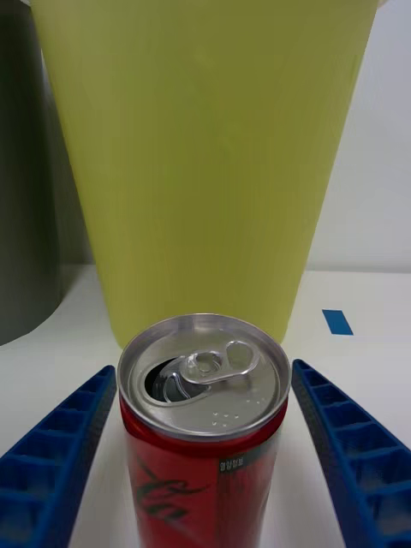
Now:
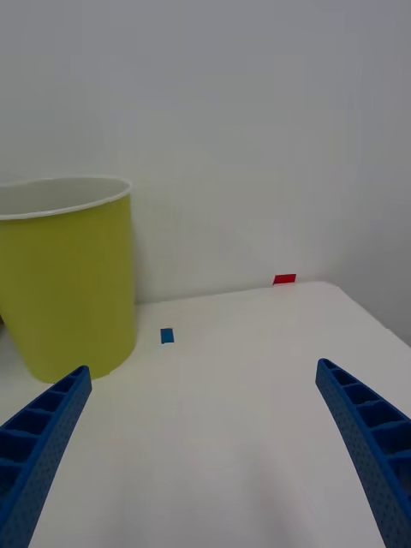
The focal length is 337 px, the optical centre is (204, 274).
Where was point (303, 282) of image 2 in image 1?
out of view
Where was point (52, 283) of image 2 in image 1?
[208, 160]
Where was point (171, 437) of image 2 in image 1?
out of view
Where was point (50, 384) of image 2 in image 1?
[150, 367]
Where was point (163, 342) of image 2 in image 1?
[332, 330]
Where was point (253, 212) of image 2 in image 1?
out of view
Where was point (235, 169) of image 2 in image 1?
out of view
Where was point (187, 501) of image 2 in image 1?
out of view
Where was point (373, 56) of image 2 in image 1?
out of view
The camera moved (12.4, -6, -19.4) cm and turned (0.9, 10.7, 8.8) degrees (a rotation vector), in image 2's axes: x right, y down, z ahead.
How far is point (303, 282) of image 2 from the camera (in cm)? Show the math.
Same point in image 1: out of view, so can't triangulate
Depth by eye: about 65.7 cm
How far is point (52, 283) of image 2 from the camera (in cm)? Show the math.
Same point in image 1: (208, 160)
Lens distortion: small
Corrected for the turn = (208, 160) rotated by (-0.9, -10.7, -8.8) degrees = (127, 169)
Disparity in y = 169 - 283 = -114 px
Pixels from centre = 169 - 274 = -105 px
Depth = (focal length * move down - pixels from centre * move ahead) / disparity = (337 * (-6) - (-105) * (-19.4)) / (-114) = (-2022 - 2037) / (-114) = -4059 / (-114) = 35.6 cm
